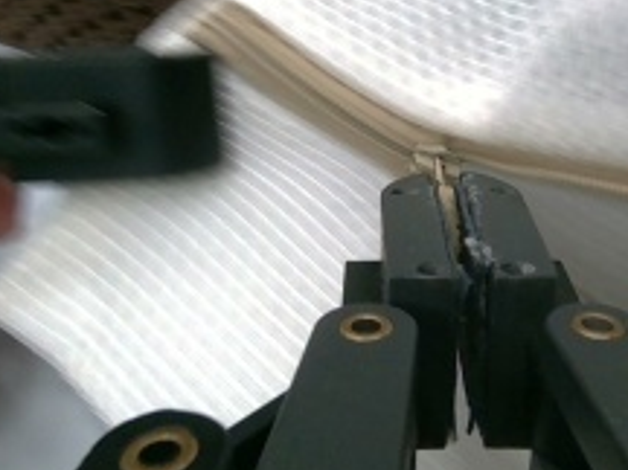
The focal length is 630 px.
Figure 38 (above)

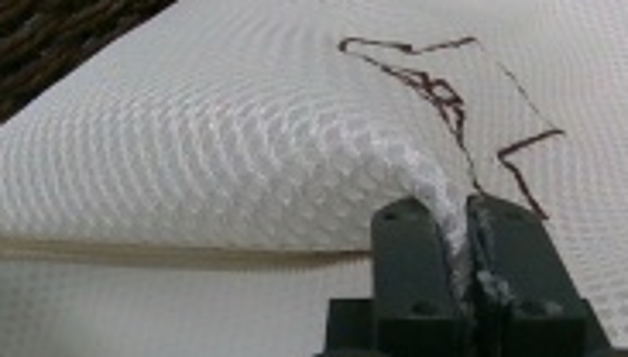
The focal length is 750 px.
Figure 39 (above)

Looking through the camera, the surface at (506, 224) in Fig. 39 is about 10.1cm away.
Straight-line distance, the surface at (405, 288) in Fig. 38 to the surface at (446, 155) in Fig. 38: 3.8cm.
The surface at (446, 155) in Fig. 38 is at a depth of 10.6cm.
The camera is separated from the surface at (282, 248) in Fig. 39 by 13.6cm.
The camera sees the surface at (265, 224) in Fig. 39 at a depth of 13.2cm.
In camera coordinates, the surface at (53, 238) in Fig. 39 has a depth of 16.3cm.
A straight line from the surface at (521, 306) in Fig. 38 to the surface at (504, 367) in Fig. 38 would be 0.8cm long.
